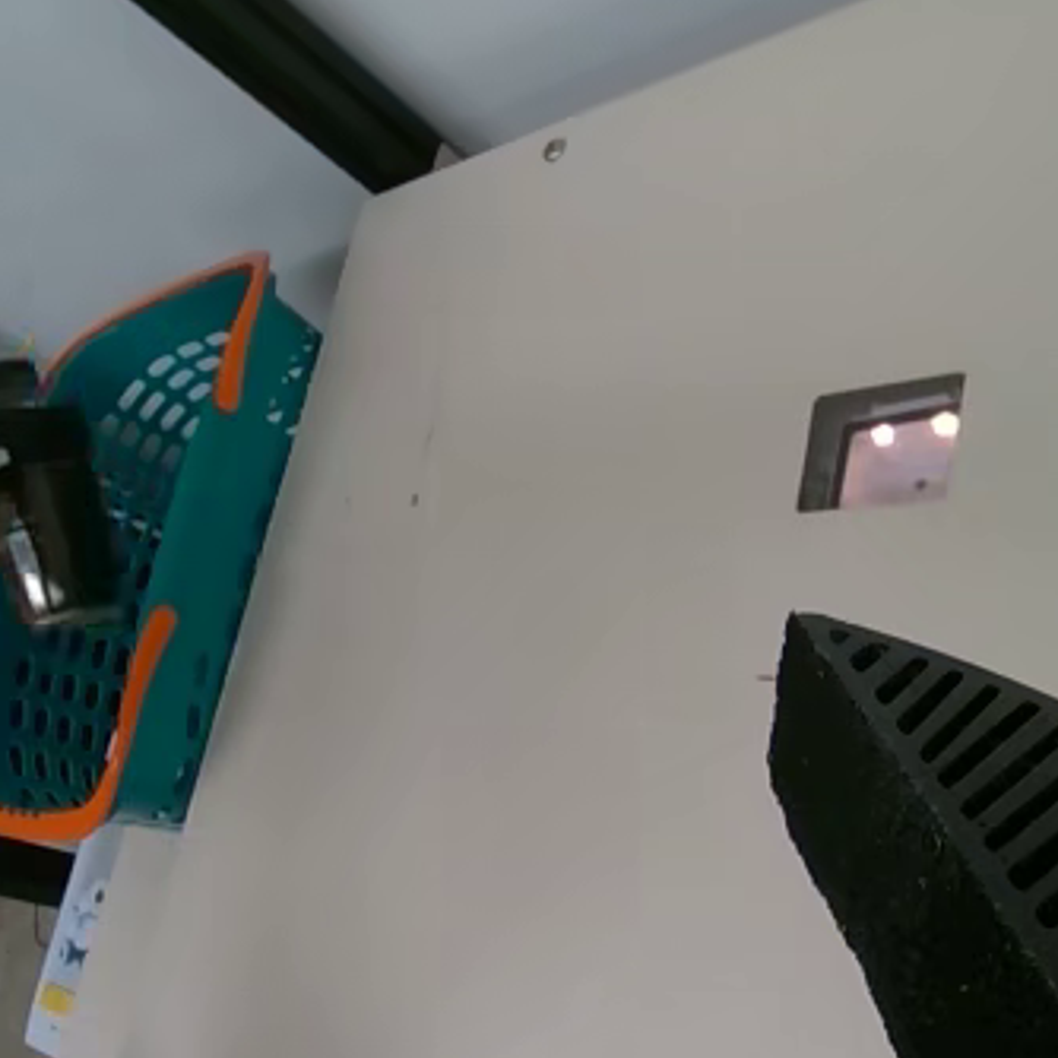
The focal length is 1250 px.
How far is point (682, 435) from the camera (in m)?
0.547
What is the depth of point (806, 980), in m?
0.429
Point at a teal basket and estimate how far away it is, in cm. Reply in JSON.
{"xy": [77, 723], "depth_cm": 92.3}
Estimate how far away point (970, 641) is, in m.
0.425
